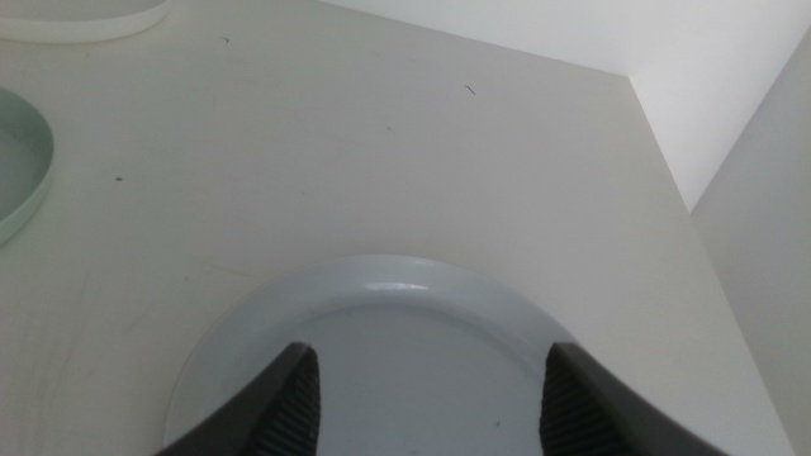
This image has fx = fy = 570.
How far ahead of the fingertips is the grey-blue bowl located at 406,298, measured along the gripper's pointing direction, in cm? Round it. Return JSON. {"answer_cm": 16}
